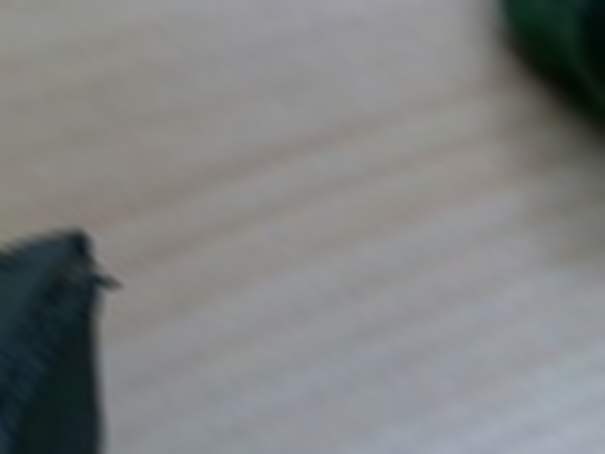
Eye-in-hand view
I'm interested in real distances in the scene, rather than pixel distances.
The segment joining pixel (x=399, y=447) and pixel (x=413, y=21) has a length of 94 millimetres.
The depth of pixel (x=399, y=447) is 161 millimetres.
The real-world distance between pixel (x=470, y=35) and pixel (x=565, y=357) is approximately 74 millimetres.
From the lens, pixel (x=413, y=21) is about 215 millimetres away.
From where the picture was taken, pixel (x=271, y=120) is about 195 millimetres away.
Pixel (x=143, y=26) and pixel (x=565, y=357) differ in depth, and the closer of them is pixel (x=565, y=357).
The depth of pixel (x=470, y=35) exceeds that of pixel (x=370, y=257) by 34 millimetres.
